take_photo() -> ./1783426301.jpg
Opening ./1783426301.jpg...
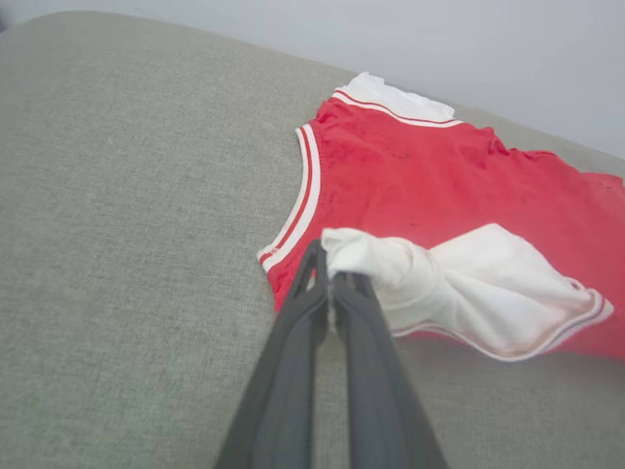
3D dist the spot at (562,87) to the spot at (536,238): 0.514m
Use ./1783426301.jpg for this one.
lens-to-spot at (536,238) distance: 0.271m
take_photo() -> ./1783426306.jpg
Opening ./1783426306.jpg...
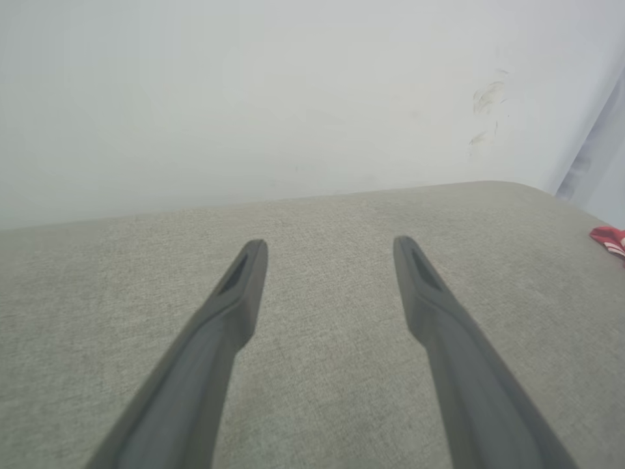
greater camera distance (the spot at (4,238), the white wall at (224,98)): the white wall at (224,98)
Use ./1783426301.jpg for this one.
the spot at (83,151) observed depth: 0.247m
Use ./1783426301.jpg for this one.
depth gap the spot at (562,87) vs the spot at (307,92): 0.213m
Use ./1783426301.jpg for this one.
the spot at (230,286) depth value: 0.206m
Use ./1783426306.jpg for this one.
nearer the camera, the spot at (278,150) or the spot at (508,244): the spot at (508,244)
